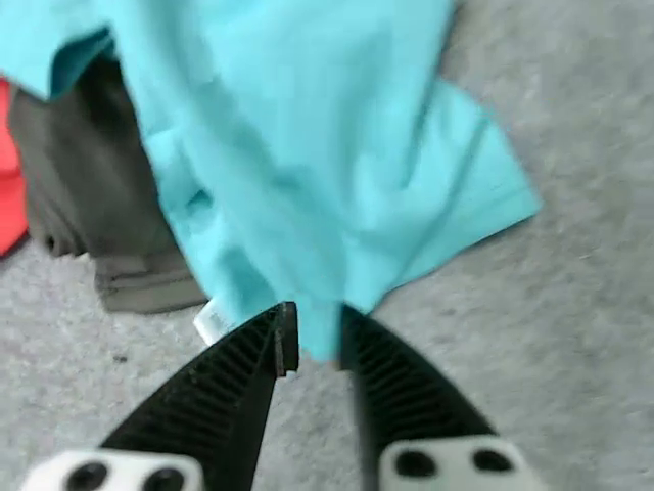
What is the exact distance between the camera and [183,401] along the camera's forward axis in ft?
0.303

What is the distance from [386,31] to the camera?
18.8cm

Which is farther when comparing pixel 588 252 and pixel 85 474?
pixel 588 252

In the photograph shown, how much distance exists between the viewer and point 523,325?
0.714 feet

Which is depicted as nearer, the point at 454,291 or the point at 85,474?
the point at 85,474

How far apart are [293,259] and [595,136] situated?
140mm

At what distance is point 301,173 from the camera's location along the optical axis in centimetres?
19.7

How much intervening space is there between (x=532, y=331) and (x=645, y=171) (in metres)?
0.085

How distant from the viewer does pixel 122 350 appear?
22.3 centimetres

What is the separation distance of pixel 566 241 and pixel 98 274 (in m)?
0.211

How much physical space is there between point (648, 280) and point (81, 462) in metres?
0.235

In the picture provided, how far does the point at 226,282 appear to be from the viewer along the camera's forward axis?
200mm

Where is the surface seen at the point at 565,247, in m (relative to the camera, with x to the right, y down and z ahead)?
(0.113, 0.003, 0.210)

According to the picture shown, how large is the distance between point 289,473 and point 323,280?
0.104 meters

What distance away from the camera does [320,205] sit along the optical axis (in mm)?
201

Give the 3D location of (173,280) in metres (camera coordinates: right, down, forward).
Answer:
(-0.064, 0.019, 0.212)

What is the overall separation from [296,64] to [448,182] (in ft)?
0.260

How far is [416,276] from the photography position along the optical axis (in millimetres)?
212

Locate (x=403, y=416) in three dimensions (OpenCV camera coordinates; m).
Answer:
(0.017, 0.034, 0.089)

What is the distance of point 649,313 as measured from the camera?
21.6 cm
